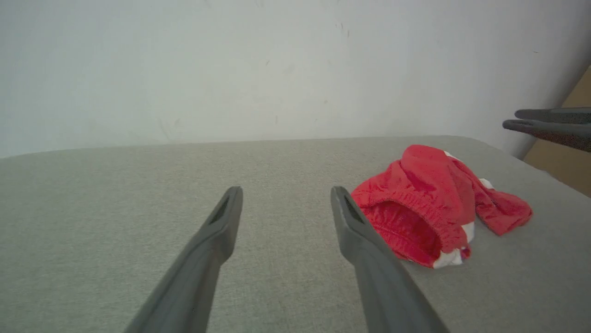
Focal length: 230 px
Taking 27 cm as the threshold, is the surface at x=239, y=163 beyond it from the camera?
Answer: yes
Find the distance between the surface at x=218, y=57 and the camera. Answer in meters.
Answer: 0.472 m
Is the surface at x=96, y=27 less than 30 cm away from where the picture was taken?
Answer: no
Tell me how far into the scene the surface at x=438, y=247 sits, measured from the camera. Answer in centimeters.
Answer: 19.1 cm
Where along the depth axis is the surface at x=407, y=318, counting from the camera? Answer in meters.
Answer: 0.050 m
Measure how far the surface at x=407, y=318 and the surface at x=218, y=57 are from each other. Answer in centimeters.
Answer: 52.4 cm
